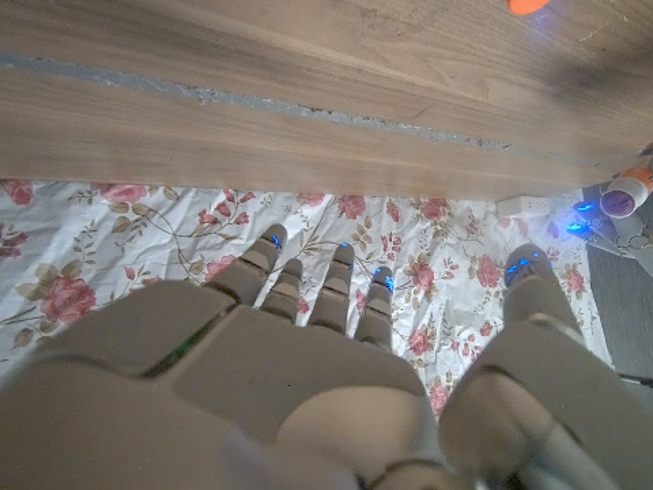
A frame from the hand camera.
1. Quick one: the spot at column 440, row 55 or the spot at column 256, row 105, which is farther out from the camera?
the spot at column 256, row 105
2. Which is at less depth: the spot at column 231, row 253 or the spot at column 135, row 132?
the spot at column 135, row 132
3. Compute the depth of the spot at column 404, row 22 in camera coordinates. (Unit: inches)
around 8.1 inches
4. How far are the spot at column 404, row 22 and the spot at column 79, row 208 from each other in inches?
around 18.2 inches
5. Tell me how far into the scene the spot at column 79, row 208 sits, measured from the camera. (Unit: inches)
around 17.7 inches
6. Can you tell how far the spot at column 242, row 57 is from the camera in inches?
around 9.2 inches
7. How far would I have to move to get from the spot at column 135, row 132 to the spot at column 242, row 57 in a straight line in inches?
around 6.4 inches
